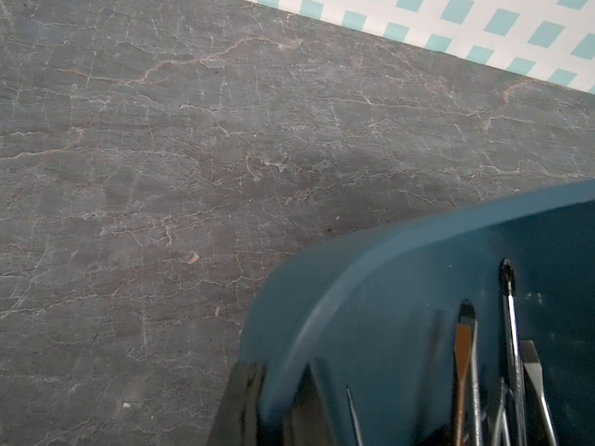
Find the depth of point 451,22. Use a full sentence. Point 451,22 appears at a camera distance of 45.4 cm.
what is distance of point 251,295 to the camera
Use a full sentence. The distance from the camera to point 251,295 is 25.4 cm.
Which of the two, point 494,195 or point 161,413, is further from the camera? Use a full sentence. Of point 494,195 and point 161,413, the one with the larger depth is point 494,195.
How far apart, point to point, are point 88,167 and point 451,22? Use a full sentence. The distance separating point 88,167 and point 451,22 is roughly 45.3 cm.
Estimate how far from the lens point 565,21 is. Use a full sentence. Point 565,21 lies at roughly 44.0 cm from the camera.
